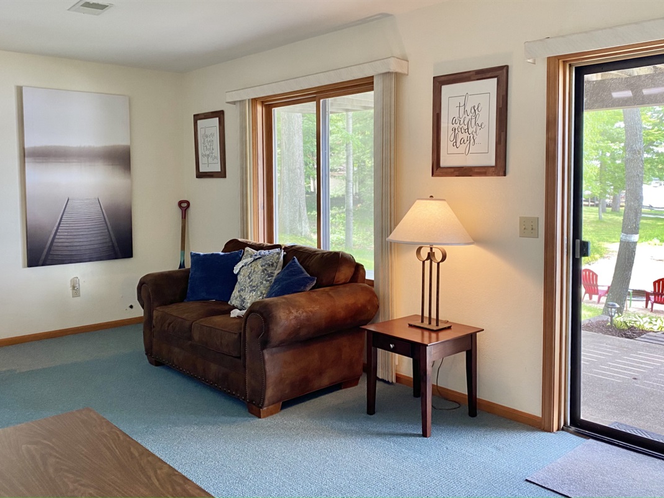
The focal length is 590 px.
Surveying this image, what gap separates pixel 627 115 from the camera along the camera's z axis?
9.80 feet

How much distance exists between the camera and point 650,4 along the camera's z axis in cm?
273

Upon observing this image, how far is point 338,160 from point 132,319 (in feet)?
9.14

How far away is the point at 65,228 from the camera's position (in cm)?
537

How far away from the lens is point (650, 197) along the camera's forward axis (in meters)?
2.93

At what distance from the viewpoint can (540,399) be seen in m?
3.26

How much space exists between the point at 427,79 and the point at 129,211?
11.0ft

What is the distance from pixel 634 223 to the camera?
3008 mm

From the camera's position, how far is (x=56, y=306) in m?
5.40

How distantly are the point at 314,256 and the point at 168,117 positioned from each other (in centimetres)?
282

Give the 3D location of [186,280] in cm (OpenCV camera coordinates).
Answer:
(-111, 24, 455)

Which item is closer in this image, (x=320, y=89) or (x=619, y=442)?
(x=619, y=442)

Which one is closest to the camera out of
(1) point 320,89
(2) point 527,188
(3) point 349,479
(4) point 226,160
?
(3) point 349,479

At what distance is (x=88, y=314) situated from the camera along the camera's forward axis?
5.60 meters

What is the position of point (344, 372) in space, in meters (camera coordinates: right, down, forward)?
(0.08, 0.79, 3.81)

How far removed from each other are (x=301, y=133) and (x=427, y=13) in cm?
154

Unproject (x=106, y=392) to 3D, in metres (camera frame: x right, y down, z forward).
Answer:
(-1.47, 0.94, 3.89)

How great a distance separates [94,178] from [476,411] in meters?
4.01

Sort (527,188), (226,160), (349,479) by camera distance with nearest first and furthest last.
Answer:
(349,479)
(527,188)
(226,160)

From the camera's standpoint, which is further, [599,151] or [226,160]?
[226,160]

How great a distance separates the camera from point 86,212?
5480 millimetres

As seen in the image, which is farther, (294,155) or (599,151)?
(294,155)

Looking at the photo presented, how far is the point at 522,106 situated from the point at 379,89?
1.02 metres
